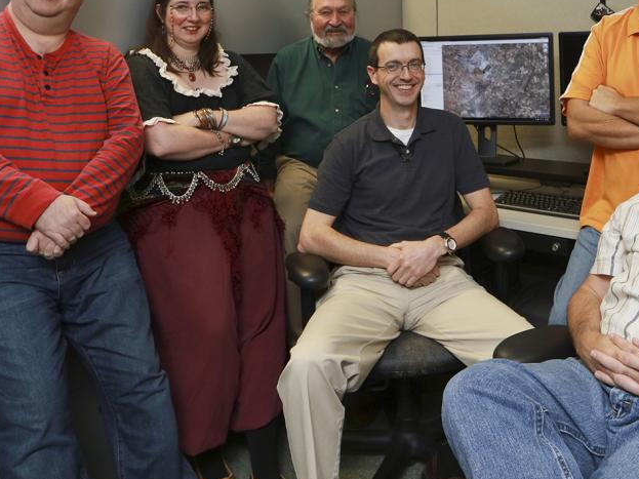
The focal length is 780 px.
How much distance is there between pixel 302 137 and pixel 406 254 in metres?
0.70

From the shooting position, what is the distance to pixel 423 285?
6.51 ft

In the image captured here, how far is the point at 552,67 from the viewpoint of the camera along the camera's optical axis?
2418 millimetres

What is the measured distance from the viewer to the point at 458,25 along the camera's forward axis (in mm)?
2847

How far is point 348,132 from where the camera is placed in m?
2.09

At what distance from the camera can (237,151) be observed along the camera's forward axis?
6.91 feet

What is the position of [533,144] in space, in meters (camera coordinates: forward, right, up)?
(2.71, 0.76, 0.34)

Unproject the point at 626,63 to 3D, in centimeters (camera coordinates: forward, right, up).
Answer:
(177, 72, 42)

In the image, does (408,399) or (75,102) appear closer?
(75,102)

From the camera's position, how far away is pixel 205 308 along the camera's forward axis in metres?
1.99

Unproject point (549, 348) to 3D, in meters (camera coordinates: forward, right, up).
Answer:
(1.47, 0.44, -0.21)

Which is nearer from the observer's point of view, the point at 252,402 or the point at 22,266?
the point at 22,266

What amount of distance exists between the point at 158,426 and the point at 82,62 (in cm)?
86

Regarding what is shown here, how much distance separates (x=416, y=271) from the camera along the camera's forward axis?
194 cm

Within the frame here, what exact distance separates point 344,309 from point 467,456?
668 mm

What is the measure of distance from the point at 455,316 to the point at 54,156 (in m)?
0.99

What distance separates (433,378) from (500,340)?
84 centimetres

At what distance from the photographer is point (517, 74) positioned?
2.48 meters

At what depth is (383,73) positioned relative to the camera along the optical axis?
6.77 ft

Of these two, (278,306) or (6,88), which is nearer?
(6,88)

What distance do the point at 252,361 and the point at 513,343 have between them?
32.4 inches
